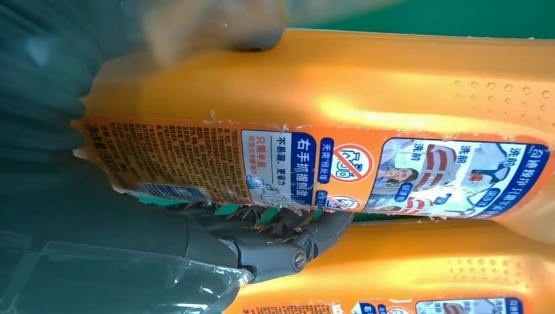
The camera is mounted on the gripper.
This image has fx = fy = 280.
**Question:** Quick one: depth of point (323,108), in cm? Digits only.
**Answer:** 10.6

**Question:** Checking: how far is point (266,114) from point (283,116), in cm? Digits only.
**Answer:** 0.7

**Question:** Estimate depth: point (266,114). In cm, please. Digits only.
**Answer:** 10.8

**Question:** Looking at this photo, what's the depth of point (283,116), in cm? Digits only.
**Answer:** 10.7

